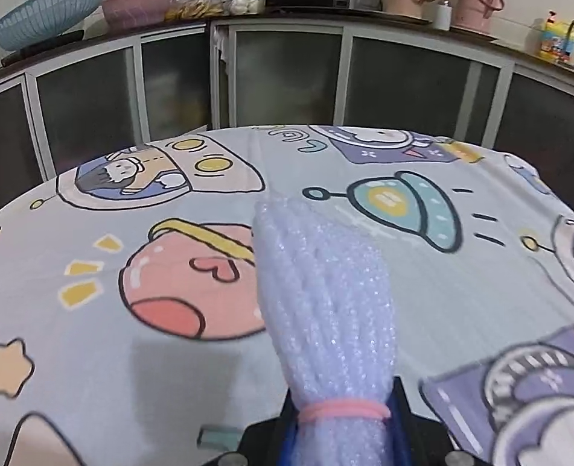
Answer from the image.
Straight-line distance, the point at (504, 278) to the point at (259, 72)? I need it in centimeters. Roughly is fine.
150 centimeters.

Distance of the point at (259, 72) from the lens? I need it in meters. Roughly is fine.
1.55 meters.

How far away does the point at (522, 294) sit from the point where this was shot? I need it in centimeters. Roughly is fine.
28 centimeters.

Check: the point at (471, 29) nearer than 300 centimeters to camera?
Yes.

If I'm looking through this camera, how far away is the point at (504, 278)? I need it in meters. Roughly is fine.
0.30 meters.

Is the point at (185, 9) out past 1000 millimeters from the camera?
Yes.

